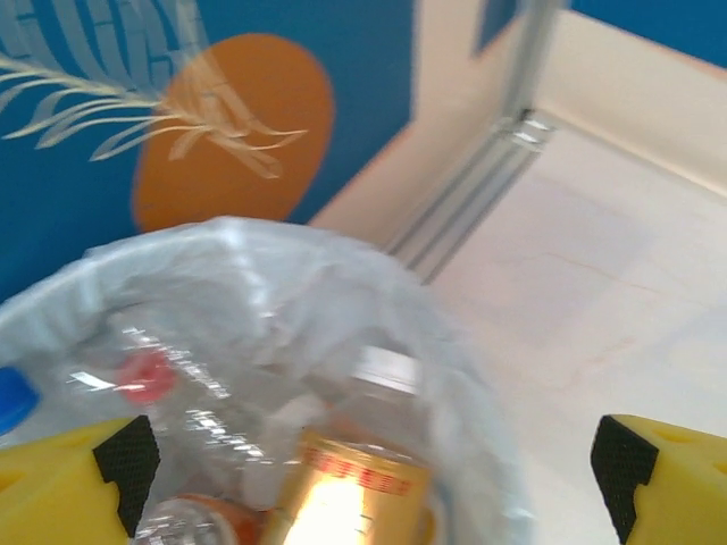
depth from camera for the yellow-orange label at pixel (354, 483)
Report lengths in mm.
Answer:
184 millimetres.
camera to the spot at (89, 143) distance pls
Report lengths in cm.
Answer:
It's 20.1 centimetres away.
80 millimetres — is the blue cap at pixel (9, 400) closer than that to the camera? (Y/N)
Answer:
N.
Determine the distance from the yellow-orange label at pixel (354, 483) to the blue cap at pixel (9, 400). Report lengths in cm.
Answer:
It's about 15.4 centimetres.
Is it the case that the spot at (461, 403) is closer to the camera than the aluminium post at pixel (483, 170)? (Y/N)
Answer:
Y.
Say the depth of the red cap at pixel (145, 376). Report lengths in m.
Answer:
Maybe 0.255 metres.
